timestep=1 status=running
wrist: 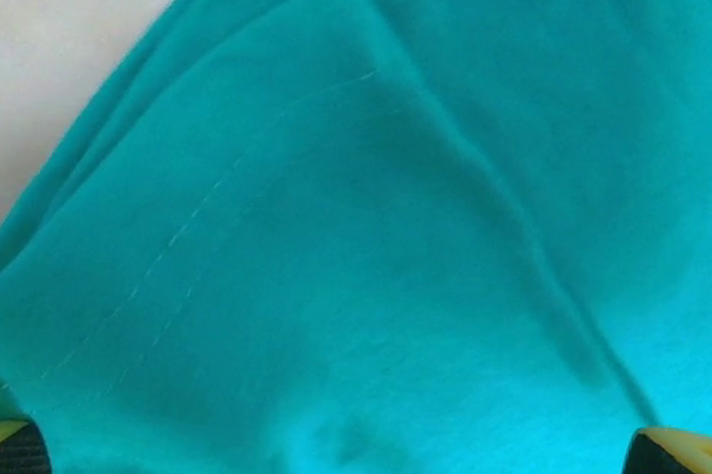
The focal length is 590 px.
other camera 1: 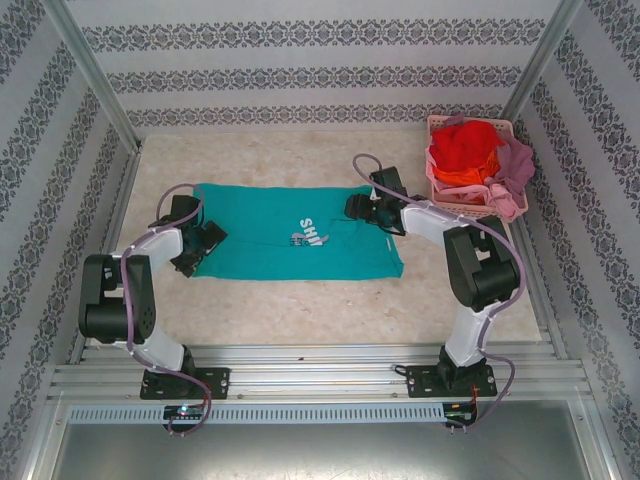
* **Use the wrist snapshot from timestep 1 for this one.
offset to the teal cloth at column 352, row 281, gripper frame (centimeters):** 0.4 right; 1.9 up; 2.2 forward
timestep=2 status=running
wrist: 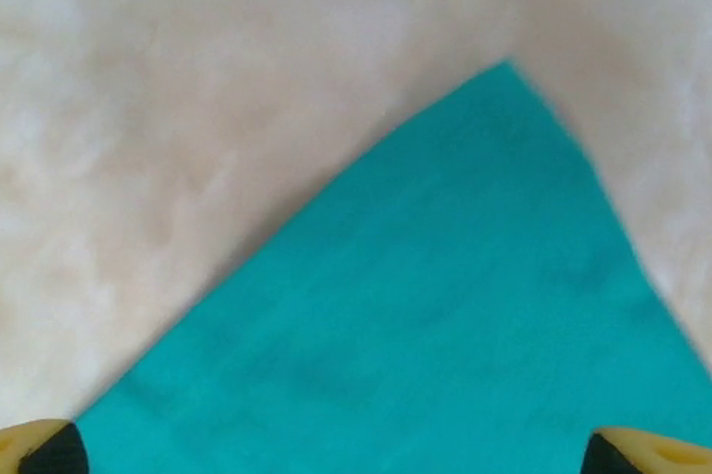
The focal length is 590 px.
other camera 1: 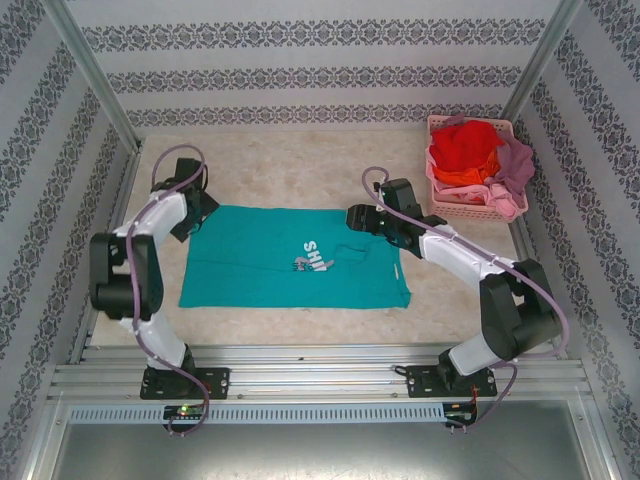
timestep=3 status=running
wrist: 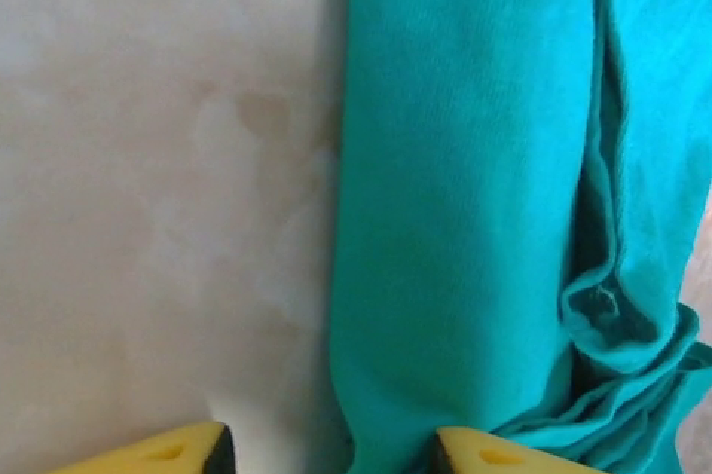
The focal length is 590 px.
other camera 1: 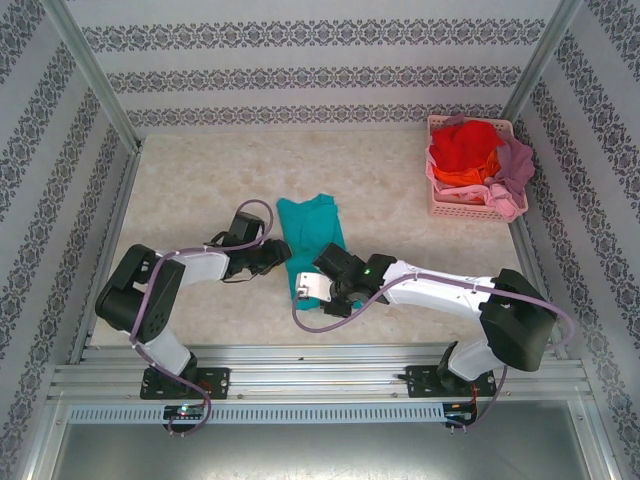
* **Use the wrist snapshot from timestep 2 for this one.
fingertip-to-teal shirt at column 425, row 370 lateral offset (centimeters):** 2.6 right
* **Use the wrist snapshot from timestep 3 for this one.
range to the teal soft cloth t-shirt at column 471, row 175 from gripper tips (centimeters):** 5.1
